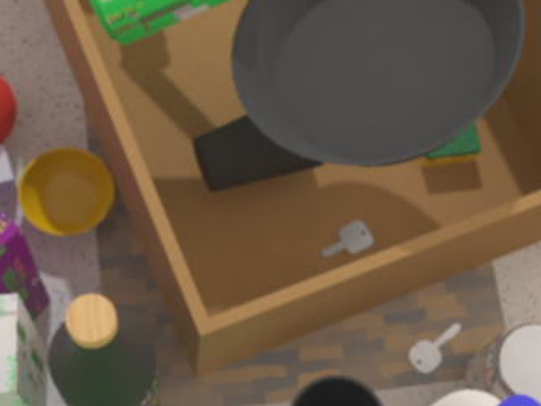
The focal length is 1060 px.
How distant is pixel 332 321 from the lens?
0.955m

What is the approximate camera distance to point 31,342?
827 millimetres

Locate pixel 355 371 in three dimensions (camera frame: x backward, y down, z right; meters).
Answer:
(-0.956, 0.153, 0.077)

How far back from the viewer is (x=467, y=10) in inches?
35.23

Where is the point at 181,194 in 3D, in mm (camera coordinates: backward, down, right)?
(-996, -8, -83)

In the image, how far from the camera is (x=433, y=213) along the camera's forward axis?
3.323 ft

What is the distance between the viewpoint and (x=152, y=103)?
102.5cm

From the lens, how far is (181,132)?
1.018 metres

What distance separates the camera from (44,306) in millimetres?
945

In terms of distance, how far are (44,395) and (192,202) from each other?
0.223 metres

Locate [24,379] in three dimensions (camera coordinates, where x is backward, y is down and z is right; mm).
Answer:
(-783, 130, -180)

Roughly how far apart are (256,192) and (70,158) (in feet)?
0.572

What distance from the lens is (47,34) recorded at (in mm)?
1044

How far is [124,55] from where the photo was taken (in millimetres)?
1040
